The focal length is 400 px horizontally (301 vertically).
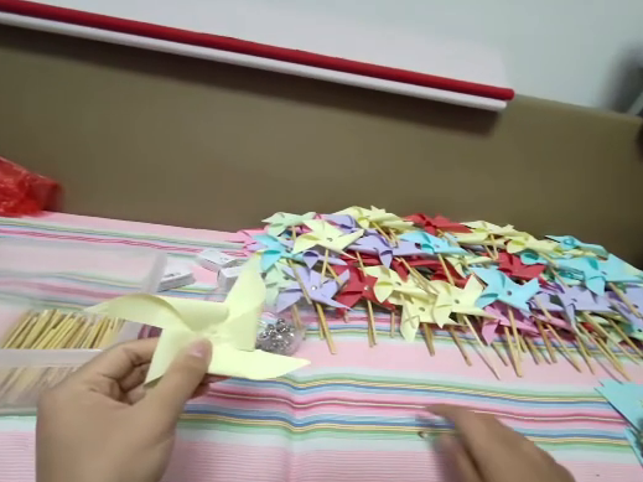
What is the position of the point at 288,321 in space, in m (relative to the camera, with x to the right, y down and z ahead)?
(-0.042, 0.137, 0.486)

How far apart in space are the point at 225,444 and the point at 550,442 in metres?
0.32

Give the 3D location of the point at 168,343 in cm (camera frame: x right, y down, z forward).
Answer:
(-8.7, 7.8, 21.3)

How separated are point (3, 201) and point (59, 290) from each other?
0.34m

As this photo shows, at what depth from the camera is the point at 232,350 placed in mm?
229

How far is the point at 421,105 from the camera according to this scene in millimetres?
683

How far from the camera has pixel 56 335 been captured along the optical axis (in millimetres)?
386

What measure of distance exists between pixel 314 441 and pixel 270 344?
0.494 feet

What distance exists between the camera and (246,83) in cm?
69.1

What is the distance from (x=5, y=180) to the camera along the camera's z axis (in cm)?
66.2

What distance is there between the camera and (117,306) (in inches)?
8.16

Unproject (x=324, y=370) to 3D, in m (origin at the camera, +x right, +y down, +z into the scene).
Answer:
(0.003, 0.193, 0.414)

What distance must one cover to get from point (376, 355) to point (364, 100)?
519 mm

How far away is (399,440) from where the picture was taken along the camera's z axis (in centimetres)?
32.2

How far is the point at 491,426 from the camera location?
26.4 centimetres

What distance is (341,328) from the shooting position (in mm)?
486

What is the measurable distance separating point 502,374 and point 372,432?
0.686 feet
